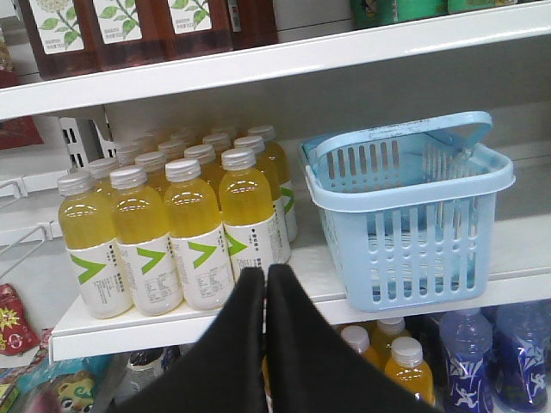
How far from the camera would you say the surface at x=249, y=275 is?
~109 millimetres.
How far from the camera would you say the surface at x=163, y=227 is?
~503 millimetres.
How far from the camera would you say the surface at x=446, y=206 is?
~410 millimetres.
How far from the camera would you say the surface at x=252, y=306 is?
~92 millimetres.
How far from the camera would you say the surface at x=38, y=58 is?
~462 millimetres.
